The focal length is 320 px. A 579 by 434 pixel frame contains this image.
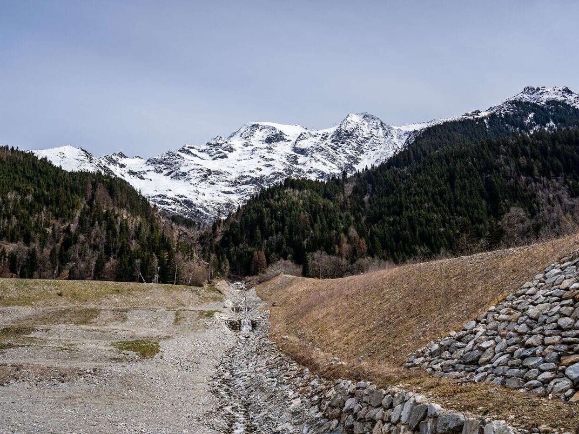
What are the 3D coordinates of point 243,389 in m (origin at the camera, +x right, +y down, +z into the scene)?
(-3.52, 13.40, 25.18)

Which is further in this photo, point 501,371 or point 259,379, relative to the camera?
point 259,379

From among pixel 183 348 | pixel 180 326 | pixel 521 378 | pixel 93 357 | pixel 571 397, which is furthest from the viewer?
pixel 180 326

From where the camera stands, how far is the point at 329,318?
3453cm

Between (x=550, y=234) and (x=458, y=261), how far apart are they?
10.1 meters

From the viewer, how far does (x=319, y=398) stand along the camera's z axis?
16.9 m

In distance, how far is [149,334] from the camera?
146ft

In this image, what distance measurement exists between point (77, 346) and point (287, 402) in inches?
991

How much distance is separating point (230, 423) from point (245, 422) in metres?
0.85

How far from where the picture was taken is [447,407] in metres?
10.2

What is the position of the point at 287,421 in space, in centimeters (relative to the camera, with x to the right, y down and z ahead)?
(-8, 1084, 1704)

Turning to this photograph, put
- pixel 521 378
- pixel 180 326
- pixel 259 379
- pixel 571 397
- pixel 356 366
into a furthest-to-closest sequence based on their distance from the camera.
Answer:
pixel 180 326 > pixel 259 379 > pixel 356 366 > pixel 521 378 > pixel 571 397

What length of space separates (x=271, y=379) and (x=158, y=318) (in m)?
40.8

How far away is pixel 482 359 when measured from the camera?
42.8 ft

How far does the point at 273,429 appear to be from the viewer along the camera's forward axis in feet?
55.5

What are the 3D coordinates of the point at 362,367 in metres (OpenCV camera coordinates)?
(3.97, 8.17, 17.32)

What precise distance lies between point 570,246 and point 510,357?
30.9ft

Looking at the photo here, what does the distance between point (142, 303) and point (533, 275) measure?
74.2 metres

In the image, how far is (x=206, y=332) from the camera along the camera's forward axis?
49514 millimetres

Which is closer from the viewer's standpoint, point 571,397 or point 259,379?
point 571,397

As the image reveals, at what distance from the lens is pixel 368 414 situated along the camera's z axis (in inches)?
510

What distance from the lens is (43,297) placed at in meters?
59.9
